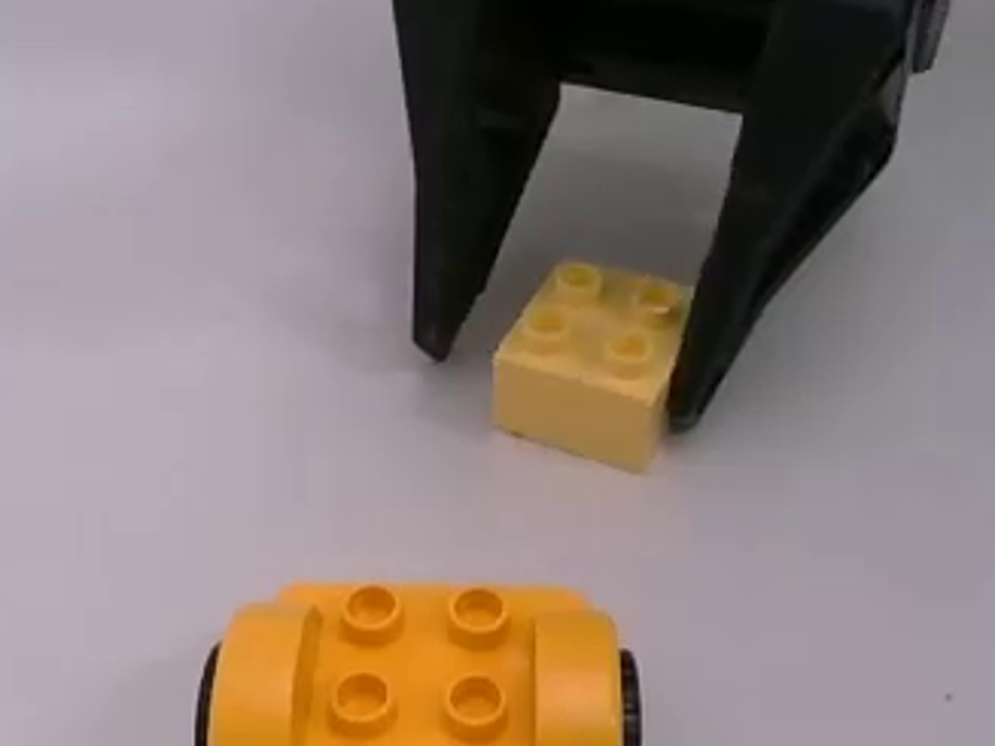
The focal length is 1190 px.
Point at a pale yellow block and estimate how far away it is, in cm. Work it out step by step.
Location: (588, 354)
Opposite edges: (567, 450), (605, 268)
Span in pixels = √((605 - 567)² + (450 - 268)²) = 186 px
Real span ≈ 3.8 cm
Depth = focal length · real span / span in pixels = 1190 · 3.8 / 186 = 24.3 cm
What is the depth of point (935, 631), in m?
0.201
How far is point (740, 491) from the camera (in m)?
0.225
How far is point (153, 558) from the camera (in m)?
0.217
